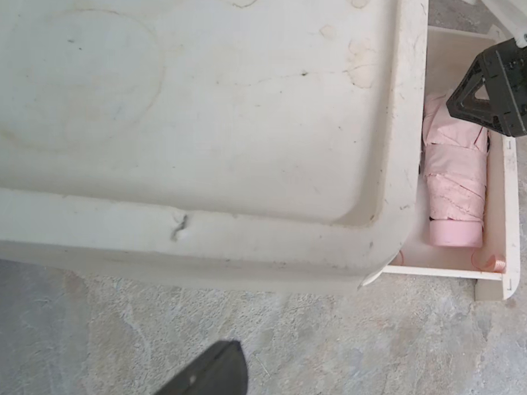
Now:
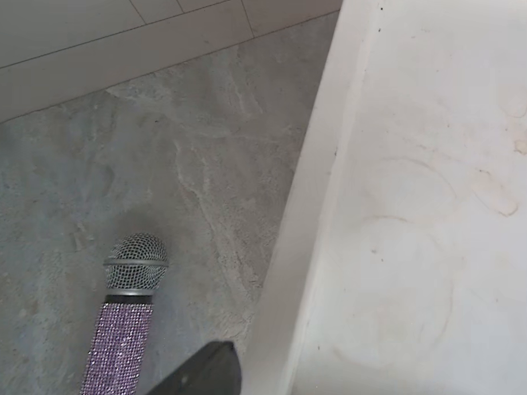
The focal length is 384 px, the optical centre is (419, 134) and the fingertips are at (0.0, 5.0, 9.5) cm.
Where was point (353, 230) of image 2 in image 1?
[49, 22]
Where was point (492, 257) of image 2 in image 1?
[218, 44]
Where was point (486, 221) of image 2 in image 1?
[216, 13]
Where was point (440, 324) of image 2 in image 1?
[143, 105]
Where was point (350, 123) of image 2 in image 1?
out of view
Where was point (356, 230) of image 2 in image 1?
[52, 22]
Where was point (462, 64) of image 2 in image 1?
out of view
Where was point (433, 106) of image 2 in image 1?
out of view
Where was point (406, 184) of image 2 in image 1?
out of view
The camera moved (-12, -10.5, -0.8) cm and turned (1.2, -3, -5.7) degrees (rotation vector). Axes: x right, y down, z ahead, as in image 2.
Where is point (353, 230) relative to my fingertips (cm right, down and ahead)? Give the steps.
Match in image 1: (49, 22)
Lens distortion: small
Without the rotation = (49, 22) rotated by (-1.2, 3, 5.7) degrees = (100, 2)
Disparity in x = 100 - 353 = -253 px
Pixels from centre = 100 - 419 = -319 px
Depth = (focal length * move right - pixels from centre * move ahead) / disparity = (384 * (-12) - (-319) * (-0.8)) / (-253) = (-4608 - 255.2) / (-253) = -4863.2 / (-253) = 19.2 cm
Right of the camera: about -3.3 cm
Down from the camera: about 4.5 cm
Offset = (right, down, depth) - fingertips = (-3.3, 4.5, 19.2) - (0.0, 5.0, 9.5) = (-3.3, -0.5, 9.7) cm
Between the fingers? no
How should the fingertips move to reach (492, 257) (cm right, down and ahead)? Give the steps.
Match in image 1: (218, 44)
Lens distortion: small
Without the rotation = (218, 44) rotated by (-1.2, 3, 5.7) degrees = (253, 37)
Disparity in x = 253 - 492 = -239 px
Pixels from centre = 253 - 419 = -166 px
Depth = (focal length * move right - pixels from centre * move ahead) / disparity = (384 * (-12) - (-166) * (-0.8)) / (-239) = (-4608 - 132.8) / (-239) = -4740.8 / (-239) = 19.8 cm
Right of the camera: about 3.8 cm
Down from the camera: about 5.9 cm
Offset = (right, down, depth) - fingertips = (3.8, 5.9, 19.8) - (0.0, 5.0, 9.5) = (3.8, 0.9, 10.3) cm
Between the fingers? no
